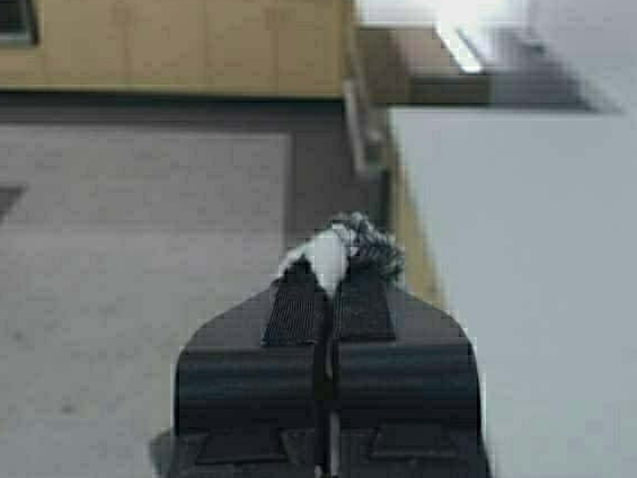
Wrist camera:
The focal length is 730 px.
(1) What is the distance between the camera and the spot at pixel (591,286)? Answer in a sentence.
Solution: The camera is 105 centimeters from the spot at pixel (591,286).
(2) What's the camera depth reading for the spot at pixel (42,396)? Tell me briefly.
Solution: Looks like 195 centimeters.
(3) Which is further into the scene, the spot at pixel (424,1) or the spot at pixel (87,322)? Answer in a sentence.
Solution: I'd go with the spot at pixel (424,1).
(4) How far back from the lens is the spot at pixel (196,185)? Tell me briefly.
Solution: 299 centimeters, roughly.
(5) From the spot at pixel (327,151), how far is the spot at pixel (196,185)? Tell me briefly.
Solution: About 62 centimeters, straight-line.
